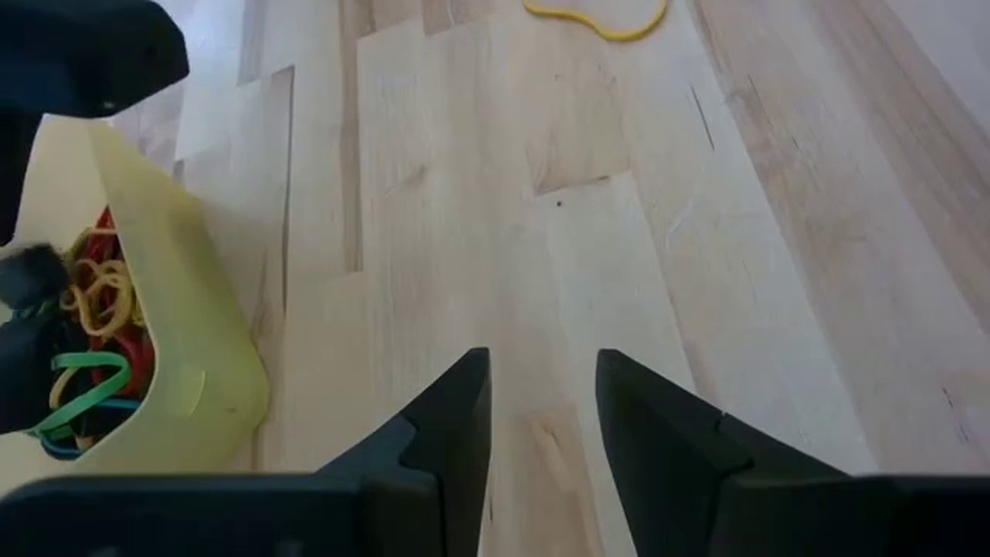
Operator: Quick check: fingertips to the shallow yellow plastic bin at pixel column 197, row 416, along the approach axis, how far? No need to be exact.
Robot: 6 cm forward.
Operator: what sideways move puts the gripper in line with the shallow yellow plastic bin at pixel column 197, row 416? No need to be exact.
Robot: Close to 12 cm to the left.
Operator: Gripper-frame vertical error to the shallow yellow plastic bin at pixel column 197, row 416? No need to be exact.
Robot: It's 6 cm down.
